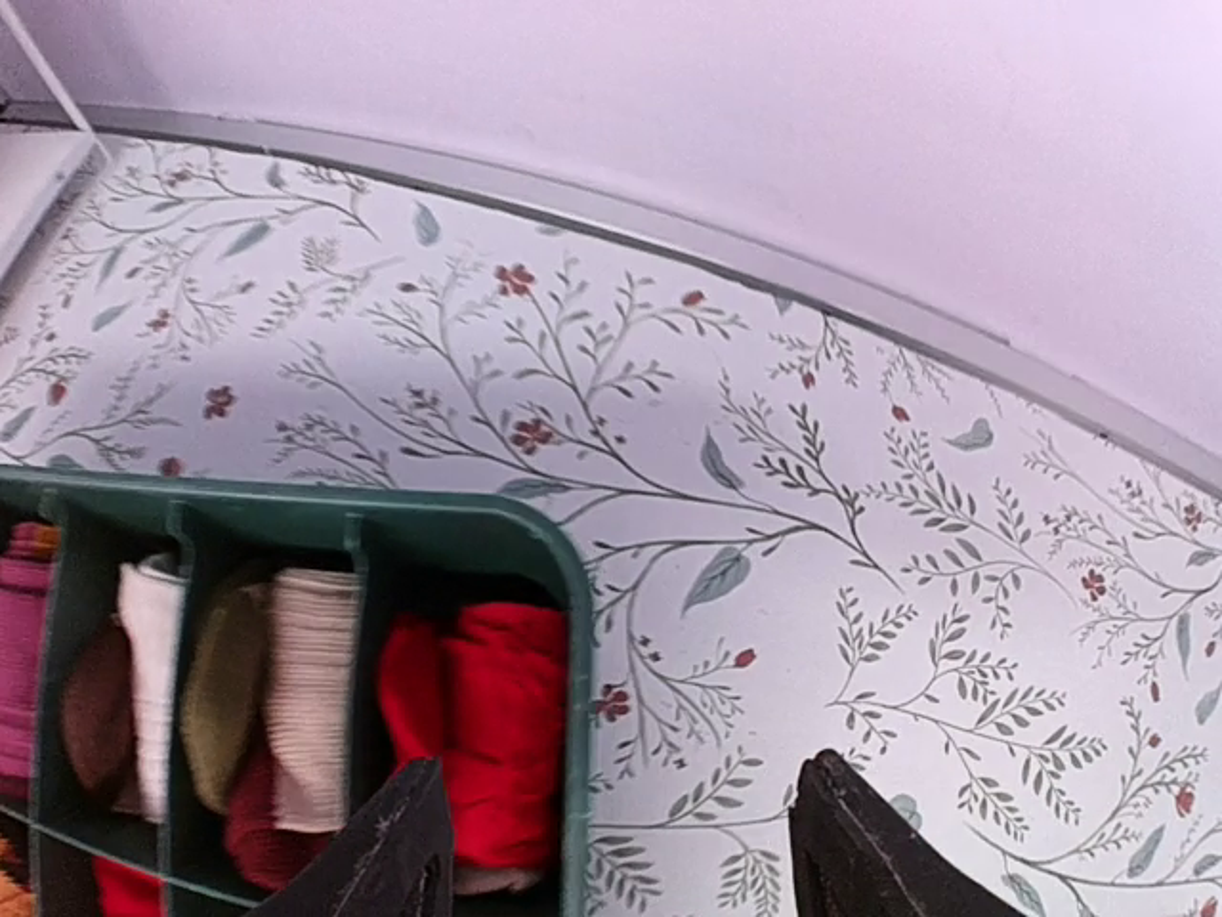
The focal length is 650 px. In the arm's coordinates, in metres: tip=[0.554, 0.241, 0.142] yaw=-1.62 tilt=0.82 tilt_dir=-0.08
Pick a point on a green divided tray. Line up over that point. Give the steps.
Green divided tray: pixel (111, 516)
Where the gripper would land: (612, 742)
Offset right in the picture ~ -0.171 m
Offset up in the picture ~ 0.063 m
Picture right, in the arm's axes = (cos(yaw), sin(yaw)) = (cos(-1.62), sin(-1.62)) = (-0.049, -0.999)
Picture up, in the arm's axes = (-sin(yaw), cos(yaw)) = (0.999, -0.049)
Move = offset right * picture right + offset up * picture up = -0.171 * (-0.049, -0.999) + 0.063 * (0.999, -0.049) = (0.071, 0.168) m
Target = tip + move = (0.554, 0.241) + (0.071, 0.168) = (0.625, 0.409) m
Length of the move = sqrt(0.071**2 + 0.168**2) = 0.182 m
Lined up before the move (within 0.02 m)? 0.182 >= 0.02, so no
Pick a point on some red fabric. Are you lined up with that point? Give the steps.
Red fabric: pixel (128, 893)
Where the gripper would land: (612, 742)
Offset right in the picture ~ -0.167 m
Offset up in the picture ~ -0.068 m
Picture right, in the arm's axes = (cos(yaw), sin(yaw)) = (cos(-1.62), sin(-1.62)) = (-0.049, -0.999)
Picture up, in the arm's axes = (-sin(yaw), cos(yaw)) = (0.999, -0.049)
Move = offset right * picture right + offset up * picture up = -0.167 * (-0.049, -0.999) + (-0.068) * (0.999, -0.049) = (-0.060, 0.170) m
Target = tip + move = (0.554, 0.241) + (-0.060, 0.170) = (0.494, 0.411) m
Length of the move = sqrt((-0.060)**2 + 0.170**2) = 0.180 m
Lined up (within 0.02 m)? 0.180 >= 0.02, so no
